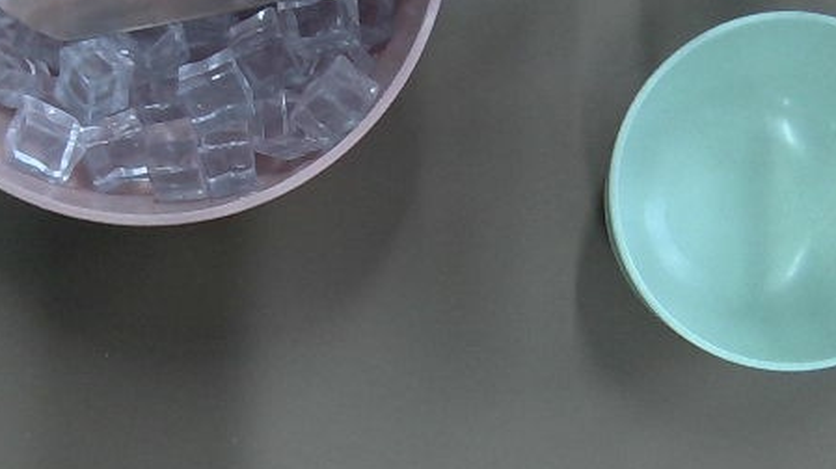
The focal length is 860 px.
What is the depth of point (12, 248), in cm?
38.2
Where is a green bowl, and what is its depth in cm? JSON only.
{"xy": [775, 183], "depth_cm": 37.5}
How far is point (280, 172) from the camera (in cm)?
33.4
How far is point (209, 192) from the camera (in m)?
0.333
